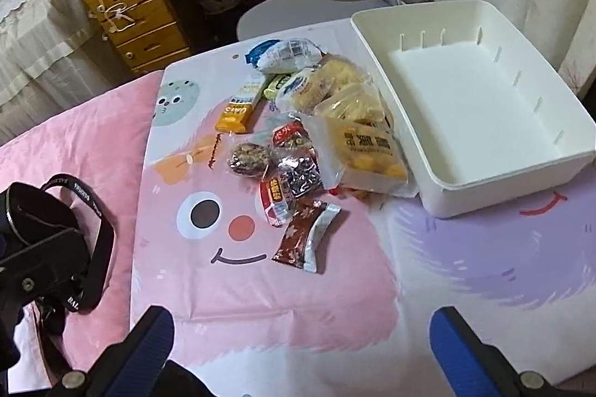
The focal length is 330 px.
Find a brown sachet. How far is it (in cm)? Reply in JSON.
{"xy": [303, 234], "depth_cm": 35.8}
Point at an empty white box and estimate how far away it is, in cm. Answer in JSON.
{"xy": [509, 188], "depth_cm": 30.5}
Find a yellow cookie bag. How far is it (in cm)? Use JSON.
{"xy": [367, 153], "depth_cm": 33.9}
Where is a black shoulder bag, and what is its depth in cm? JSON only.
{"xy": [33, 213], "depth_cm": 51.4}
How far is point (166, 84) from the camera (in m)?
0.568
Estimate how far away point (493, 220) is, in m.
0.342
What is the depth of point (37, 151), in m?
0.788
